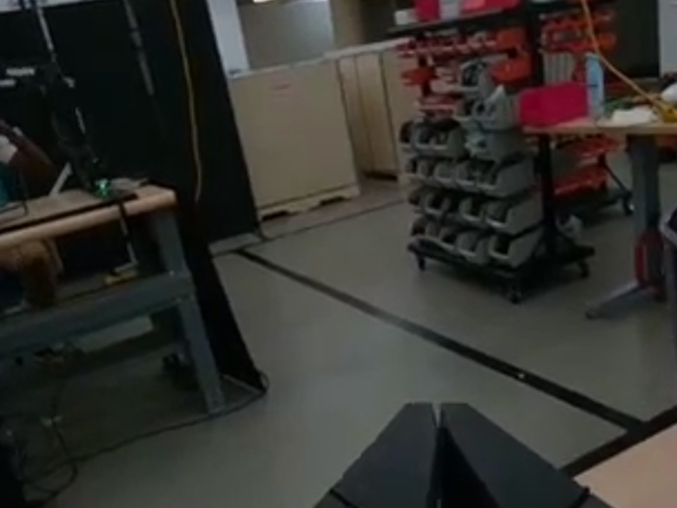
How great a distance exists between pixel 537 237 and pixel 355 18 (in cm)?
288.0

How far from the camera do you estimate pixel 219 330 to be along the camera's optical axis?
2.673m

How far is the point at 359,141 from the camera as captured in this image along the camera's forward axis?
5463 millimetres

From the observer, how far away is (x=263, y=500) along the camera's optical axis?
6.348ft

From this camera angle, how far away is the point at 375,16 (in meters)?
5.283

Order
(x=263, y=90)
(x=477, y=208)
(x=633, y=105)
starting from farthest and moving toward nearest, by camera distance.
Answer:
(x=263, y=90) → (x=477, y=208) → (x=633, y=105)

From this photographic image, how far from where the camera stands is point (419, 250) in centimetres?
359.7

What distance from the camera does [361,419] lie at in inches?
88.94

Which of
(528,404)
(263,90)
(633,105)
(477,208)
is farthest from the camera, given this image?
(263,90)

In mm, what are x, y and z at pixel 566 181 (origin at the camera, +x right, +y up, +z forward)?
(1034, 325, 3238)

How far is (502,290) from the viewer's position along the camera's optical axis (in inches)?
122.12

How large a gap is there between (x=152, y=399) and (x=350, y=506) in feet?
9.118

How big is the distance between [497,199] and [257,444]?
4.848ft

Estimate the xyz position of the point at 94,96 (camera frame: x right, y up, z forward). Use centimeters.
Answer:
(-126.6, 81.1, 392.8)

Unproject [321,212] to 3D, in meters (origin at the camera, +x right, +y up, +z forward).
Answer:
(-0.108, 0.281, 5.126)

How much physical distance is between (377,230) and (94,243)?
80.86 inches

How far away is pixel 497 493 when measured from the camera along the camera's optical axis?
0.074 meters

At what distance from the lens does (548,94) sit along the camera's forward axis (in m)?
2.758

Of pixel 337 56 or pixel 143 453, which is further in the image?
pixel 337 56

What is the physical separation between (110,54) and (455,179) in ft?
6.570

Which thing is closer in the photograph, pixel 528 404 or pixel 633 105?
pixel 528 404

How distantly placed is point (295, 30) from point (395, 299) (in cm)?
264.2
